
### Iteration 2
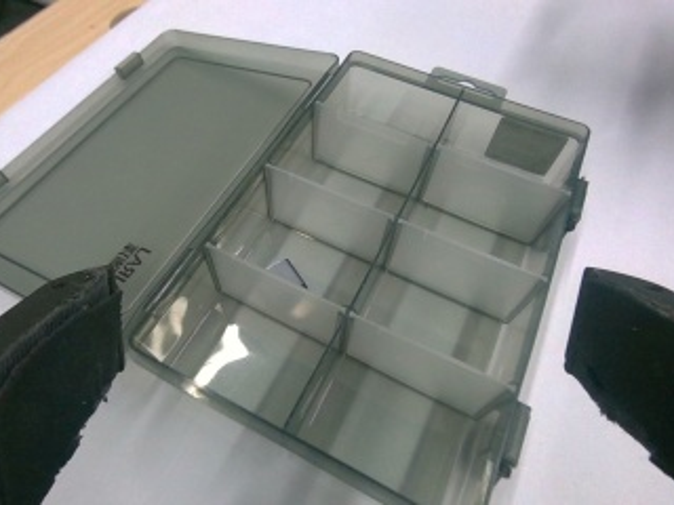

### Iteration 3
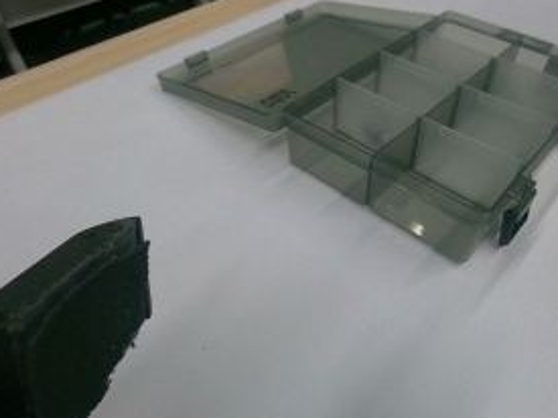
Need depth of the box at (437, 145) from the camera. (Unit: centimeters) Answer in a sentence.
The box at (437, 145) has a depth from the camera of 24.9 centimeters.
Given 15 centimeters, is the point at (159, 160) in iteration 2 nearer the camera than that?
No.
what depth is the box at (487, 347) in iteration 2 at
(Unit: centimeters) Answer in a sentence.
In camera coordinates, the box at (487, 347) in iteration 2 has a depth of 21.1 centimeters.
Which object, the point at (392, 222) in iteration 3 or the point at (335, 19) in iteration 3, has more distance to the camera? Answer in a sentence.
Measured from the camera, the farther of the point at (392, 222) in iteration 3 and the point at (335, 19) in iteration 3 is the point at (335, 19) in iteration 3.
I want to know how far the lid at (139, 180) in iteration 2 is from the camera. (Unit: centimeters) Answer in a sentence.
From the lens, the lid at (139, 180) in iteration 2 is about 24.8 centimeters away.
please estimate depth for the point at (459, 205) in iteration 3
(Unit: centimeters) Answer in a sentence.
The range from the camera to the point at (459, 205) in iteration 3 is 19.9 centimeters.
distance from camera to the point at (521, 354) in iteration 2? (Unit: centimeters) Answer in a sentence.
The image puts the point at (521, 354) in iteration 2 at a depth of 17.4 centimeters.
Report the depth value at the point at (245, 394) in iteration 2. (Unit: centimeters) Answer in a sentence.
The image puts the point at (245, 394) in iteration 2 at a depth of 19.1 centimeters.
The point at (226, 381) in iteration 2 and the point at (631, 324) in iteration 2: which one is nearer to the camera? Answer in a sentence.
The nearer to the camera, of the point at (226, 381) in iteration 2 and the point at (631, 324) in iteration 2, is the point at (631, 324) in iteration 2.
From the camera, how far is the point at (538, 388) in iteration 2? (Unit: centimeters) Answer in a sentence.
The camera's distance to the point at (538, 388) in iteration 2 comes out to 20.5 centimeters.
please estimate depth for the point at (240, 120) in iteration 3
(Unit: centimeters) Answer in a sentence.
Relative to the camera, the point at (240, 120) in iteration 3 sits at a depth of 32.3 centimeters.
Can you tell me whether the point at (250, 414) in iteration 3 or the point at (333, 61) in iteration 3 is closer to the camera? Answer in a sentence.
Of the point at (250, 414) in iteration 3 and the point at (333, 61) in iteration 3, nearest the camera position is the point at (250, 414) in iteration 3.
